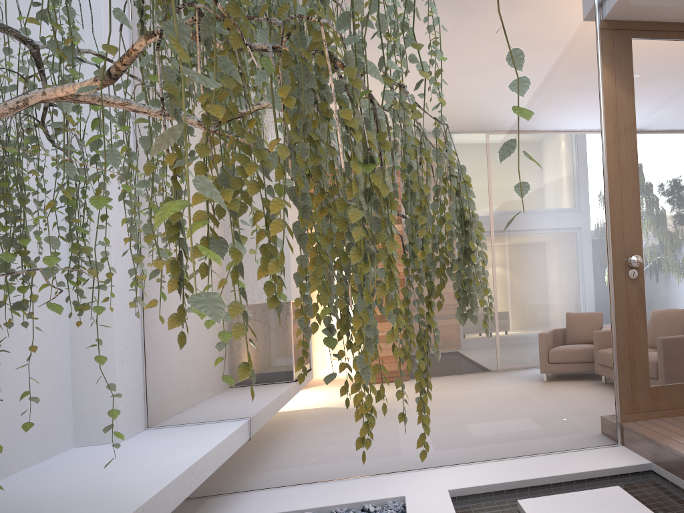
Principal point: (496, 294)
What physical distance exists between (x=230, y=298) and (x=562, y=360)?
1885mm

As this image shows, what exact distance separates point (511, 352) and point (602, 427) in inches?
28.9

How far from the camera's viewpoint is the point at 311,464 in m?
3.05

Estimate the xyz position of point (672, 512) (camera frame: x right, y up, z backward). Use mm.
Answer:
(769, -951, -2449)

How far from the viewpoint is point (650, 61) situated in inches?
138

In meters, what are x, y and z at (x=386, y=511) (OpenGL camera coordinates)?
(-0.51, -1.01, -2.60)

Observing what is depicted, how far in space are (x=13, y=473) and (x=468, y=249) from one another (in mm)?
2175

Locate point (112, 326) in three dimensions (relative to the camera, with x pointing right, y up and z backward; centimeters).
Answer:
(-180, -15, -261)

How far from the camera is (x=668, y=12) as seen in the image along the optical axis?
11.2 ft

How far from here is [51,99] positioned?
933 mm

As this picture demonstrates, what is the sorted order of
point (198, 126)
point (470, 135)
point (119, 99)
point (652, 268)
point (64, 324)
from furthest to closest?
1. point (652, 268)
2. point (470, 135)
3. point (64, 324)
4. point (198, 126)
5. point (119, 99)

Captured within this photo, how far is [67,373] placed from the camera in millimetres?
2548

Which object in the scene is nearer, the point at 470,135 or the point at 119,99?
the point at 119,99

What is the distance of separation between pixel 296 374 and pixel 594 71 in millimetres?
2463

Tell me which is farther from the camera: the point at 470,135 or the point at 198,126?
the point at 470,135

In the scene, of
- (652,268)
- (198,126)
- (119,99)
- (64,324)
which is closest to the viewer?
(119,99)

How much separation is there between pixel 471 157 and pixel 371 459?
1.79 metres

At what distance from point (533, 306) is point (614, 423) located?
2.89 feet

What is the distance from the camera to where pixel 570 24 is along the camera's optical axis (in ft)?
11.2

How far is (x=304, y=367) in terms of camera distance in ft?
3.87

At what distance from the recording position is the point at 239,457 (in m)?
2.98

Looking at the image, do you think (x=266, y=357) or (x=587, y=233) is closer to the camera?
(x=266, y=357)

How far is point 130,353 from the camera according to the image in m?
2.76
